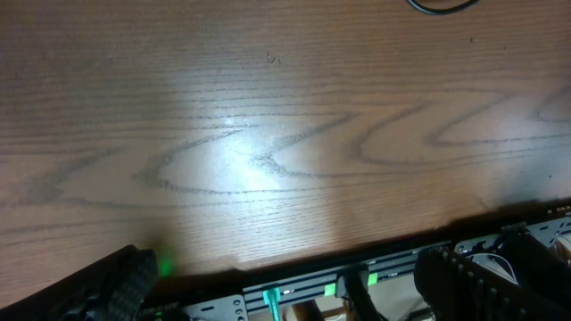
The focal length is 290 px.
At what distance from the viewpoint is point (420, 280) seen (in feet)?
0.302

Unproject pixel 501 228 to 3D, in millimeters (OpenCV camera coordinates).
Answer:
(314, 100, 421)

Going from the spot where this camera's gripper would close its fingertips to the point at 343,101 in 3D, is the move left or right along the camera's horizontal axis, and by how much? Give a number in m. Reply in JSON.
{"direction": "right", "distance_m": 0.054}

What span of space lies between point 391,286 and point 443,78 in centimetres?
33.0

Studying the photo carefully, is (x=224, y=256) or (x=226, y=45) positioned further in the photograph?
(x=224, y=256)

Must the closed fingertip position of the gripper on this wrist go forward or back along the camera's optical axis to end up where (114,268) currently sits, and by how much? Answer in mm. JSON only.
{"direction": "back", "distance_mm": 21}

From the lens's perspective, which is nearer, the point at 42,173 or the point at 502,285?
the point at 502,285

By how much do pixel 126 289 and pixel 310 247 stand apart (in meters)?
0.317

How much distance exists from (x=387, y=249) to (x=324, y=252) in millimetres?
91

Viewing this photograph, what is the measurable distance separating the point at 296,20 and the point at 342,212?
0.224 m

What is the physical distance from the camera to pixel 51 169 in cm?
24.6

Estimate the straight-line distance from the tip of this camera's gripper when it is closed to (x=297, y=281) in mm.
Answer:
306

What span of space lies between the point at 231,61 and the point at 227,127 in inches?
2.32

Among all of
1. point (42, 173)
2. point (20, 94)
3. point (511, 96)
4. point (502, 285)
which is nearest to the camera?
point (502, 285)

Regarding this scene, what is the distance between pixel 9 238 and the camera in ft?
0.887

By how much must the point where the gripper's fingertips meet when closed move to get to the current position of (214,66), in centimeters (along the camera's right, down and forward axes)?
(-5.9, -11.1, 14.0)

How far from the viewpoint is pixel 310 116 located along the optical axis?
0.914 ft

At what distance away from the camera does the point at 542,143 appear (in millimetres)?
378

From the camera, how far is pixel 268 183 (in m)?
0.308

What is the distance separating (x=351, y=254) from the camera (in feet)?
1.304

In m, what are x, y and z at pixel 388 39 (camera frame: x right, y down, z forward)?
(0.090, -0.109, 0.258)

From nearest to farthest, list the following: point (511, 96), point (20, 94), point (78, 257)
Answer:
point (20, 94) < point (78, 257) < point (511, 96)

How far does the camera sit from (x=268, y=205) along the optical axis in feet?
1.062

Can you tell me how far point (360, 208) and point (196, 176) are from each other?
0.201m

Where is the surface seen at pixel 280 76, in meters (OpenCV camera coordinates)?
(-0.006, -0.074, 0.252)

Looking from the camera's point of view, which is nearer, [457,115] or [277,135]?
[277,135]

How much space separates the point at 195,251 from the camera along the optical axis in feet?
1.093
